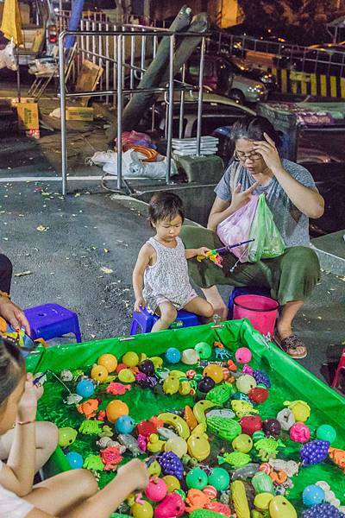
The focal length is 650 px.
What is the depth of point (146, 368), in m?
3.650
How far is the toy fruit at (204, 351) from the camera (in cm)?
390.0
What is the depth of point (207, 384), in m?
3.602
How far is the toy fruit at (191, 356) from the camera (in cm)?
383.2
